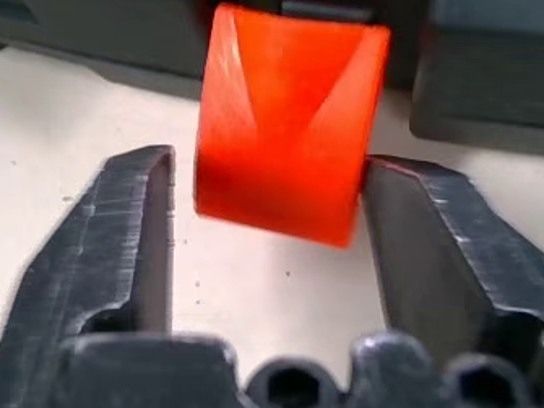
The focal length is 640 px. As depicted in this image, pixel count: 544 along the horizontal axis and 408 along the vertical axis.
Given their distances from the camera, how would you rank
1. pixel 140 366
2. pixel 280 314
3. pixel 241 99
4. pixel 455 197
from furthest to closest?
pixel 280 314
pixel 241 99
pixel 455 197
pixel 140 366

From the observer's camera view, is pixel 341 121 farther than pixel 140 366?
Yes

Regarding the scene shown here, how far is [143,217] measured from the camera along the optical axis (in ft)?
0.25

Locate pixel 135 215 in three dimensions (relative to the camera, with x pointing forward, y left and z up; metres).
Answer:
(0.076, 0.016, -0.001)

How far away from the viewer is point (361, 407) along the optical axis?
2.19 inches

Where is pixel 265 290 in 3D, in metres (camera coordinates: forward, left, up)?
(0.138, 0.002, -0.018)

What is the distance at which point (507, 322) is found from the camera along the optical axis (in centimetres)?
6.8

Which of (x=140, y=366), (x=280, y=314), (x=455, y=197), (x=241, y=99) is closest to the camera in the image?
(x=140, y=366)

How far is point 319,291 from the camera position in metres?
0.14

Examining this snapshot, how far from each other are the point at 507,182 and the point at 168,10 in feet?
0.26

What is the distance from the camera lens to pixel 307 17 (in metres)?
0.11

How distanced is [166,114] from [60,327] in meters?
0.10

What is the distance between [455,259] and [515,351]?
0.01 metres

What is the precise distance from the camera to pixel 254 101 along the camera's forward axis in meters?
0.11

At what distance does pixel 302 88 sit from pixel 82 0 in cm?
4.7

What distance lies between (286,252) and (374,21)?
52 millimetres

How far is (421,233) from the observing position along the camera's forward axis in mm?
89

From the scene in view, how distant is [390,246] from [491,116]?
0.04 m

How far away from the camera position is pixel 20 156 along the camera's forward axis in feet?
0.54

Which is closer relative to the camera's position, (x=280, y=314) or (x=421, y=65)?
(x=421, y=65)

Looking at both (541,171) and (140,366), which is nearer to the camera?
(140,366)

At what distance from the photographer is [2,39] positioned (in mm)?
151

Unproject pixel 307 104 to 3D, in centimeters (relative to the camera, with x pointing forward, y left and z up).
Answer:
(10.6, -0.6, 1.7)
